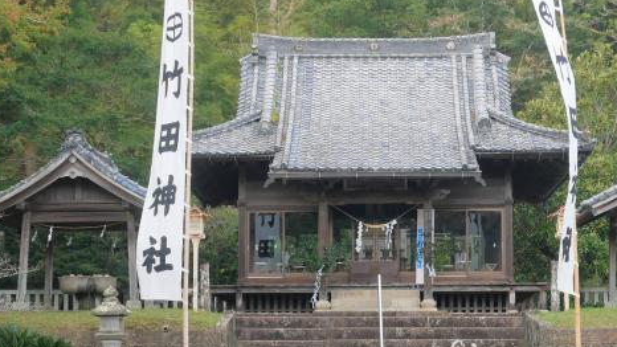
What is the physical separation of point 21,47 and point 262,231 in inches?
371

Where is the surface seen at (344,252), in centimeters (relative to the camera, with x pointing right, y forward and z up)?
(88, 3054, -189)

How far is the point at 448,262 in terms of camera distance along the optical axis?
30.9 m

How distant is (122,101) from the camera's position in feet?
127

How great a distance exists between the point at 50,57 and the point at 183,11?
18.0 m

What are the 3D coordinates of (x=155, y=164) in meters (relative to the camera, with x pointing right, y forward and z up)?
(-2.43, 20.33, 0.14)

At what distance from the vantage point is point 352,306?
29.3 metres

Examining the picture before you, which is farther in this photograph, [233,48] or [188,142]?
[233,48]

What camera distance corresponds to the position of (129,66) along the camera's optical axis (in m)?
38.7

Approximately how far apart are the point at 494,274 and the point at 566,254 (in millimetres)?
10331

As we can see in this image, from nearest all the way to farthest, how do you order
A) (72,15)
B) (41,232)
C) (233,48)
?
1. (41,232)
2. (72,15)
3. (233,48)

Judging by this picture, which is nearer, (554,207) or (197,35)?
(554,207)

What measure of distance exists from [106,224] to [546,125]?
16.6 meters

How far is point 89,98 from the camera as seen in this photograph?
124ft

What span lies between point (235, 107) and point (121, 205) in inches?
792

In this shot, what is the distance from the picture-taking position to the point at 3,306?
26615 mm

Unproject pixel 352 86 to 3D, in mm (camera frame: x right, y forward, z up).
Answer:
(1192, 33890, 2330)

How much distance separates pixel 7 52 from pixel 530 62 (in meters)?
20.6

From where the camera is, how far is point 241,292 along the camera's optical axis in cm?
3070

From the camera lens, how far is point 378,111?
107 feet

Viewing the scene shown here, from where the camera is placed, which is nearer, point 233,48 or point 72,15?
point 72,15

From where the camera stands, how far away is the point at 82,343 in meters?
23.1

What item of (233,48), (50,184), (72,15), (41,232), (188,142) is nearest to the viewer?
(188,142)
